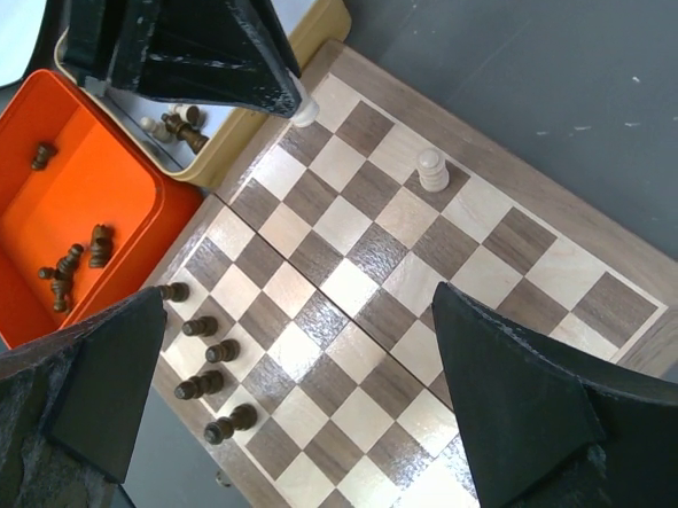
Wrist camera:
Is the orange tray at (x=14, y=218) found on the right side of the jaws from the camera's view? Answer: no
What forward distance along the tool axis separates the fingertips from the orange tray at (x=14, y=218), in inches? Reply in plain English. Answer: In the pointing direction, the distance still to close between the jaws and the orange tray at (x=14, y=218) is 8.6 inches.
